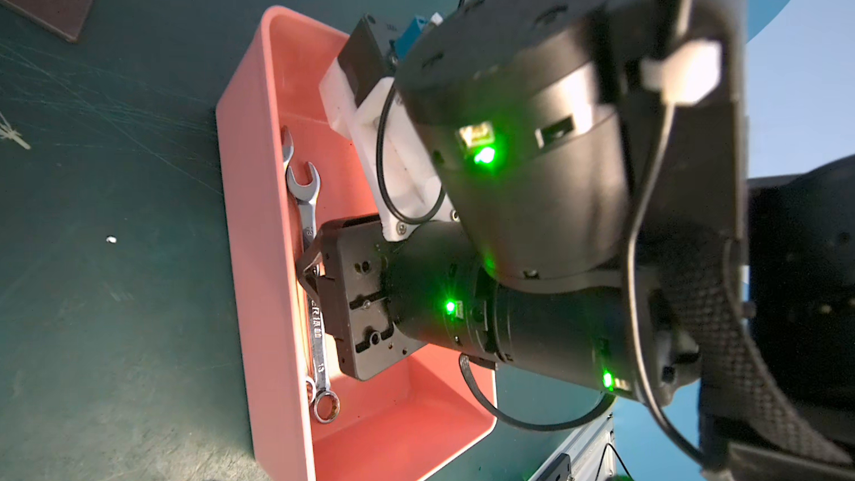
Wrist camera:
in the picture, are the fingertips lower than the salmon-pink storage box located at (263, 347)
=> Yes.
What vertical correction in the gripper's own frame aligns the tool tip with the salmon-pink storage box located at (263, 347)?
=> You'd move 4.2 cm down.
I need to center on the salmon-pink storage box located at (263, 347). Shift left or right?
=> Hmm, left.
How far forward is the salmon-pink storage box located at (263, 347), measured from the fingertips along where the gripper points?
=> That'd be 9.2 cm.
